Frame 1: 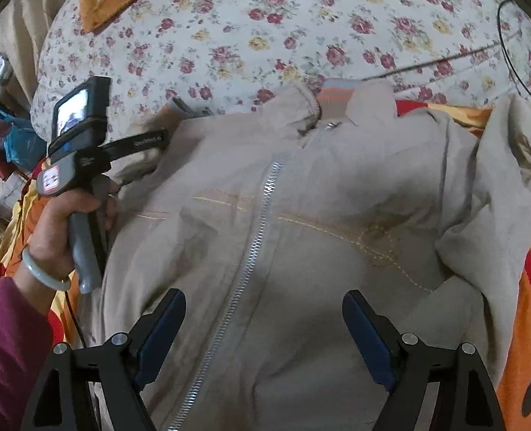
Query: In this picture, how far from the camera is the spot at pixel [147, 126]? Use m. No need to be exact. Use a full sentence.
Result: The spot at pixel [147, 126] has a depth from the camera of 0.31 metres.
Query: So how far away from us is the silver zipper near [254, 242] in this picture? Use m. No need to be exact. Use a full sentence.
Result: The camera is separated from the silver zipper near [254, 242] by 0.17 metres.
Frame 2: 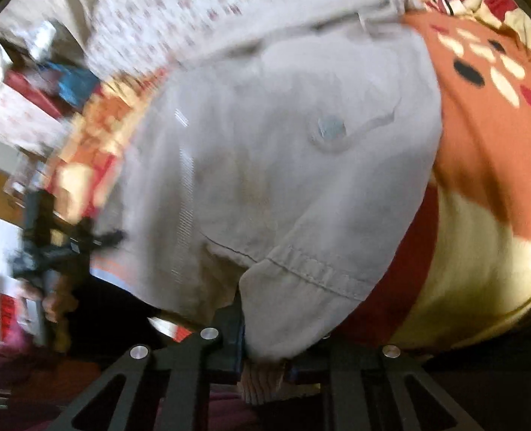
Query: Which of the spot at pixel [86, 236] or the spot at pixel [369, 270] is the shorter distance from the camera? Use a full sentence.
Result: For the spot at pixel [86, 236] versus the spot at pixel [369, 270], closer to the camera is the spot at pixel [369, 270].
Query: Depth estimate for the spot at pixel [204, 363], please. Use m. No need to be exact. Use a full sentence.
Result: In this image, the depth of the spot at pixel [204, 363] is roughly 0.06 metres.
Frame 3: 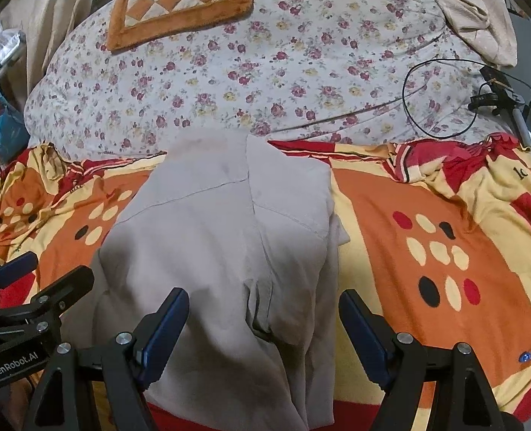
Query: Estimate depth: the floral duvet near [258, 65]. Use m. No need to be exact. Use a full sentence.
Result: The floral duvet near [258, 65] appears at a camera distance of 0.43 metres.
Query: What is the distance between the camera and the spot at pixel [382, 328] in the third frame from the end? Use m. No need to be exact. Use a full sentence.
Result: Seen from the camera, the spot at pixel [382, 328] in the third frame from the end lies at a depth of 0.07 metres.
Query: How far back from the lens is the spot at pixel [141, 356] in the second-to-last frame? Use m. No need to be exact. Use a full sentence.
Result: Relative to the camera, the spot at pixel [141, 356] in the second-to-last frame sits at a depth of 0.06 metres.
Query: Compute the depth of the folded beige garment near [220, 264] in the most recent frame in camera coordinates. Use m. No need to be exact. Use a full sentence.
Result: Looking through the camera, the folded beige garment near [220, 264] in the most recent frame is about 0.14 metres away.
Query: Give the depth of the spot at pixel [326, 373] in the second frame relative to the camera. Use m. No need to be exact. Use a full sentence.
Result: The spot at pixel [326, 373] in the second frame is at a depth of 0.06 metres.
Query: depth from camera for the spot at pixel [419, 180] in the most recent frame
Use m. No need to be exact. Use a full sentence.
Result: In camera coordinates, the spot at pixel [419, 180] in the most recent frame has a depth of 0.33 metres.
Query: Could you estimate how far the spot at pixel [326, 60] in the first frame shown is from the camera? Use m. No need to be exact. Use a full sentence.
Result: Relative to the camera, the spot at pixel [326, 60] in the first frame shown sits at a depth of 0.24 metres.
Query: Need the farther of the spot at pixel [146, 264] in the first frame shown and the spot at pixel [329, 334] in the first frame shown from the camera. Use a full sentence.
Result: Given the spot at pixel [146, 264] in the first frame shown and the spot at pixel [329, 334] in the first frame shown, the farther one from the lens is the spot at pixel [146, 264] in the first frame shown.
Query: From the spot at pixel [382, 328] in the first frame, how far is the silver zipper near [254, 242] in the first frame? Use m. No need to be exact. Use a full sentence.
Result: The direct distance between the spot at pixel [382, 328] in the first frame and the silver zipper near [254, 242] in the first frame works out to 0.11 metres.
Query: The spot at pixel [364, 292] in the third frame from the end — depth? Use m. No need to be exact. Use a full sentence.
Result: Along the camera's viewing axis, the spot at pixel [364, 292] in the third frame from the end is 0.13 metres out.
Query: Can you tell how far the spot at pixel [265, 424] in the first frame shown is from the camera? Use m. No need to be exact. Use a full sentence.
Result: The depth of the spot at pixel [265, 424] in the first frame shown is 0.09 metres.
